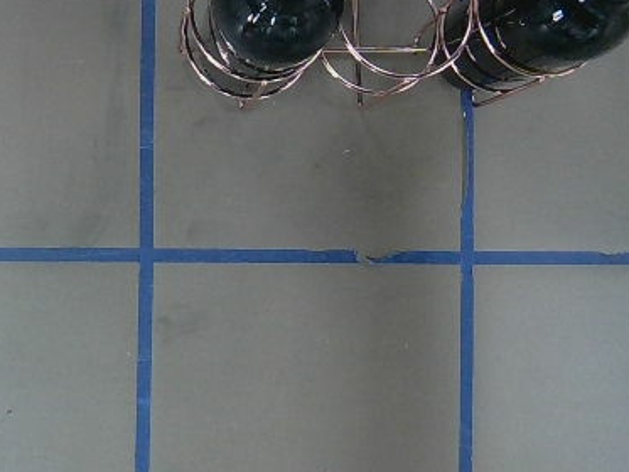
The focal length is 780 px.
> The point at x=425, y=19 — depth? Roughly is fine.
583 millimeters
> The point at x=39, y=295 and the point at x=365, y=300: distance? Roughly is fine.
232 millimeters
> From the point at x=110, y=48, how far is the point at x=75, y=348? Roughly is fine.
213 millimeters
> Is the point at x=314, y=307 at less than 1300 millimeters from the camera?
Yes
